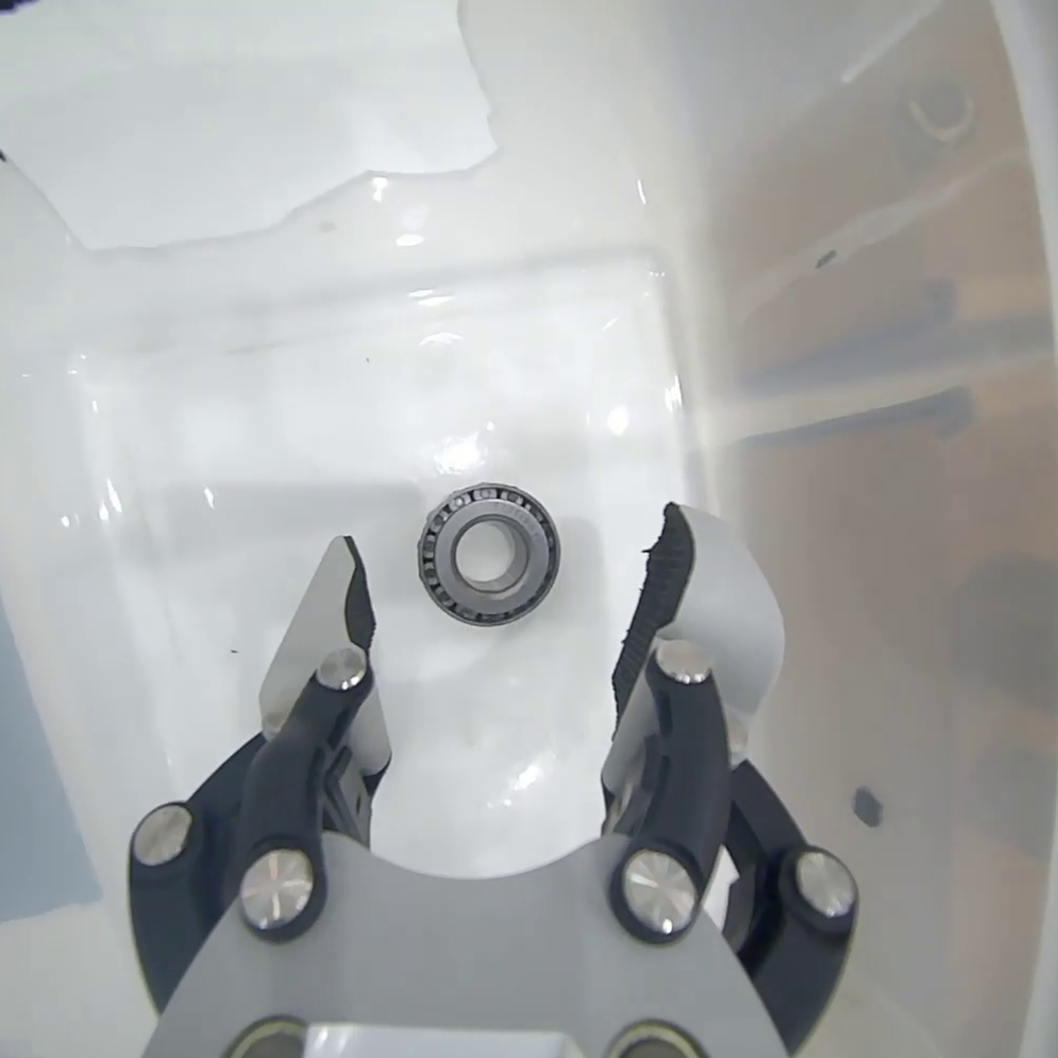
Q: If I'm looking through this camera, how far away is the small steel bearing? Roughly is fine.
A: about 14 centimetres
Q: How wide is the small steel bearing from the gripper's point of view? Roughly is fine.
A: about 4 centimetres
